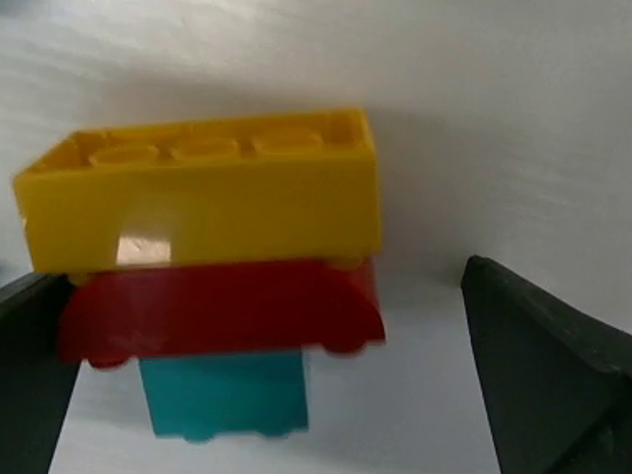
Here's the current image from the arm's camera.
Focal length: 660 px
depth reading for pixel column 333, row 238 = 4.4 inches
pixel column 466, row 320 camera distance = 6.1 inches
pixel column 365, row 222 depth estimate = 4.4 inches
